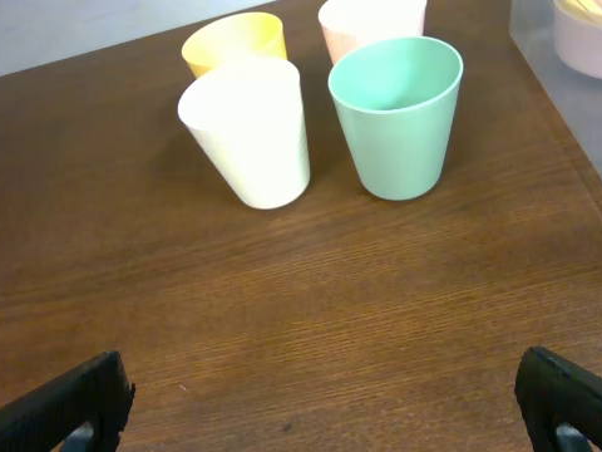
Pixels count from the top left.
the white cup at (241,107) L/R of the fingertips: left
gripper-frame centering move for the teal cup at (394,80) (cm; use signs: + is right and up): (+4.5, +4.0)
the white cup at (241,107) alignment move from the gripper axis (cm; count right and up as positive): (-6.0, +2.3)
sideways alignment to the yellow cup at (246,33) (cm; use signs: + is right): -6.6
